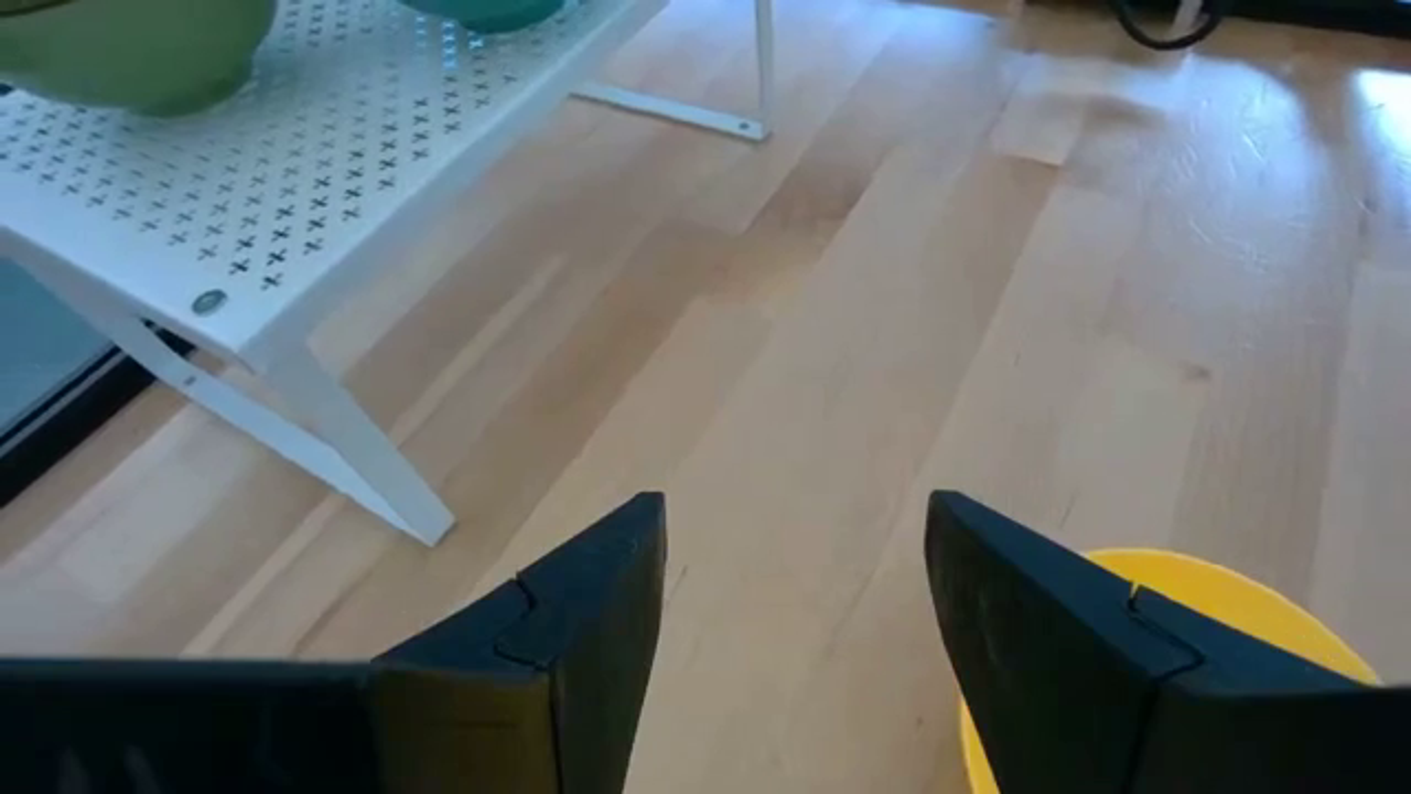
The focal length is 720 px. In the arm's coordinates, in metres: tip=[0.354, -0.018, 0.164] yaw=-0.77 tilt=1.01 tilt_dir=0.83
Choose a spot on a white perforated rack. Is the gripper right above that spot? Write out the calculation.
White perforated rack: pixel (203, 223)
Going straight down, the gripper lands at: (767, 765)
Gap right in the picture: about -0.174 m
Gap up in the picture: about 0.132 m
Picture right, in the arm's axes = (cos(yaw), sin(yaw)) = (cos(-0.77), sin(-0.77)) = (0.718, -0.696)
Picture up, in the arm's axes = (-sin(yaw), cos(yaw)) = (0.696, 0.718)
Move = gap right * picture right + gap up * picture up = -0.174 * (0.718, -0.696) + 0.132 * (0.696, 0.718) = (-0.033, 0.216) m
New position = tip + move = (0.354, -0.018) + (-0.033, 0.216) = (0.321, 0.198) m
Length of the move = sqrt((-0.033)^2 + 0.216^2) = 0.219 m
Lined up (within 0.02 m)? 0.219 >= 0.02, so no
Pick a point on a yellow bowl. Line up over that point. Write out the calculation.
Yellow bowl: pixel (1198, 583)
Going straight down, the gripper lands at: (767, 765)
Gap right in the picture: about 0.136 m
Gap up in the picture: about 0.040 m
Picture right, in the arm's axes = (cos(yaw), sin(yaw)) = (cos(-0.77), sin(-0.77)) = (0.718, -0.696)
Picture up, in the arm's axes = (-sin(yaw), cos(yaw)) = (0.696, 0.718)
Move = gap right * picture right + gap up * picture up = 0.136 * (0.718, -0.696) + 0.040 * (0.696, 0.718) = (0.125, -0.066) m
New position = tip + move = (0.354, -0.018) + (0.125, -0.066) = (0.479, -0.084) m
Length of the move = sqrt(0.125^2 + (-0.066)^2) = 0.141 m
Lined up before the move (within 0.02 m)? 0.141 >= 0.02, so no
